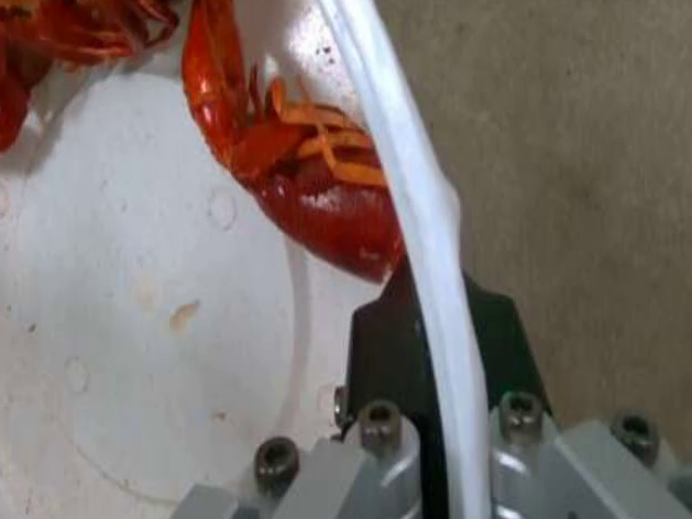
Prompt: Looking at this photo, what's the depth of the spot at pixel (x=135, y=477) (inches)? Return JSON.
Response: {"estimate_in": 8.0}

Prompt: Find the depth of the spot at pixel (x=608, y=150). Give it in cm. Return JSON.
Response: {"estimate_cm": 63.7}

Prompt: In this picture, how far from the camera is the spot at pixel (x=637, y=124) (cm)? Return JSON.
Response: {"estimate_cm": 62.0}

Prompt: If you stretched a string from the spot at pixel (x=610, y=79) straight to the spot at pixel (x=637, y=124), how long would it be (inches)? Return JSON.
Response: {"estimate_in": 2.1}

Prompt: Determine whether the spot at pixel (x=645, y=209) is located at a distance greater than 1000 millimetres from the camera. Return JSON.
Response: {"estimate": false}

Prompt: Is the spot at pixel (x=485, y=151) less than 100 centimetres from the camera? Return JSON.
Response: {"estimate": true}

